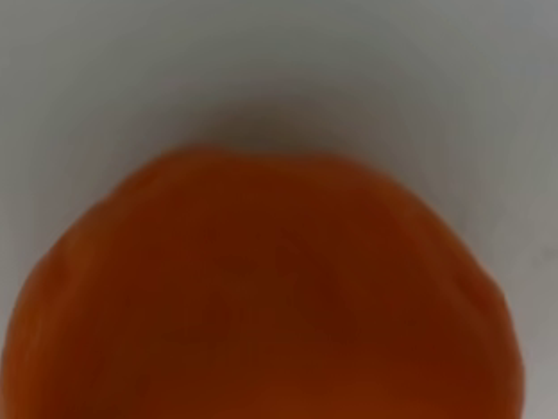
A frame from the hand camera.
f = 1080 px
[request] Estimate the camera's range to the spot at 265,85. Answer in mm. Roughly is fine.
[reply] 162mm.
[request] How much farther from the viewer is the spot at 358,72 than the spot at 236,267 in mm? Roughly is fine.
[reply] 44mm.
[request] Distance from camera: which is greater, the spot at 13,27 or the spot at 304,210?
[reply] The spot at 13,27.
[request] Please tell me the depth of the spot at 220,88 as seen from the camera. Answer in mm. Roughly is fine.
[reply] 162mm.
